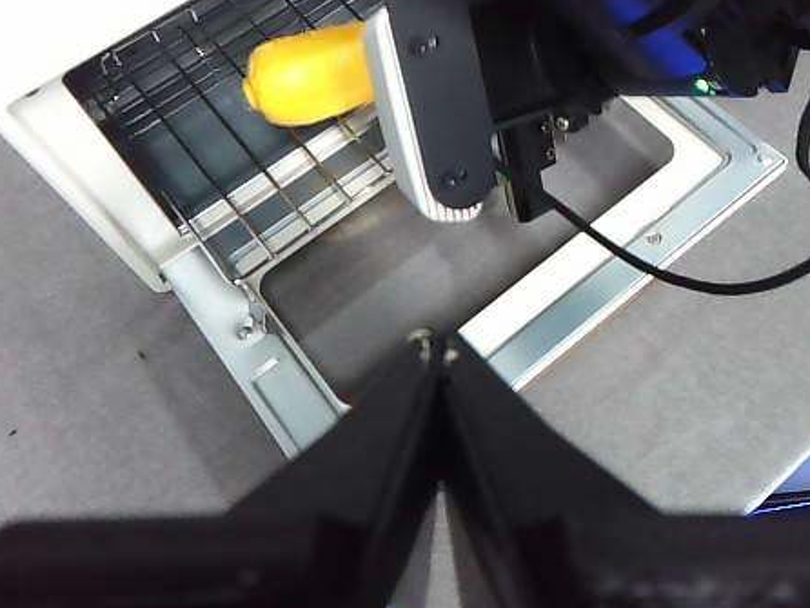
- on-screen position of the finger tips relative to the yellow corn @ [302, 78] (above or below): Below.
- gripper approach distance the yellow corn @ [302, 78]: 0.236m.
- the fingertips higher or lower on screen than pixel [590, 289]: Lower.
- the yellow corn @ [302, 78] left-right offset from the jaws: Left by 0.058m.
